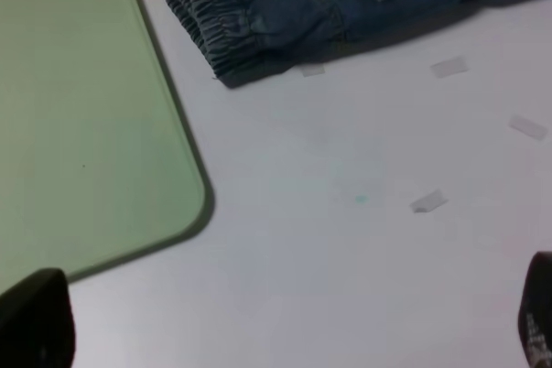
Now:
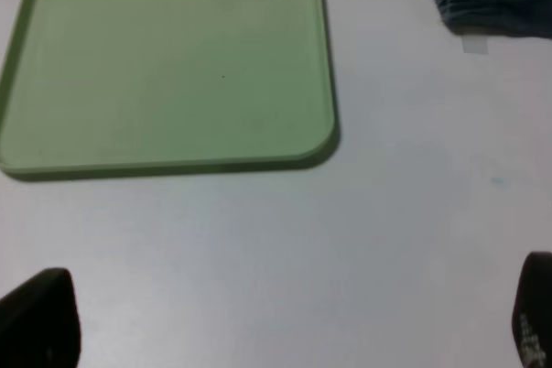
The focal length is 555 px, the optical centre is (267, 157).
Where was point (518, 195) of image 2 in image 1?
[363, 227]
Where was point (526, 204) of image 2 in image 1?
[372, 235]
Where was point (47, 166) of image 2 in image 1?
out of view
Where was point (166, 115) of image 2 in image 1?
[6, 243]
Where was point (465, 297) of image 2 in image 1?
[340, 347]
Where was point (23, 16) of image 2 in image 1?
out of view
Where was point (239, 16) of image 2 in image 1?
[53, 102]
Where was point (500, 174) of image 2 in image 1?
[344, 210]
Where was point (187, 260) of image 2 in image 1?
out of view
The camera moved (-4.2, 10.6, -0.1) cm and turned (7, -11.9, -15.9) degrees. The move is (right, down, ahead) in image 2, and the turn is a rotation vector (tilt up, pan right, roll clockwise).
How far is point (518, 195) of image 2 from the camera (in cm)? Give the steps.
In image 1: (363, 227)
Lens distortion: small
Without the rotation = (363, 227) rotated by (-7, 11.9, 15.9) degrees = (456, 346)
Parallax in y = 346 - 195 = 151 px
Pixels from centre = 346 - 157 = 189 px
Depth = (focal length × move down - pixels from centre × move ahead) / parallax = (555 × 10.6 - 189 × (-0.1)) / 151 = (5883 - (-18.9)) / 151 = 5901.9 / 151 = 39.1 cm
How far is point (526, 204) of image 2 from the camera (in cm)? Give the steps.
In image 1: (372, 235)
Lens distortion: small
Without the rotation = (372, 235) rotated by (-7, 11.9, 15.9) degrees = (463, 357)
Parallax in y = 357 - 204 = 153 px
Pixels from centre = 357 - 157 = 200 px
Depth = (focal length × move down - pixels from centre × move ahead) / parallax = (555 × 10.6 - 200 × (-0.1)) / 153 = (5883 - (-20)) / 153 = 5903 / 153 = 38.6 cm
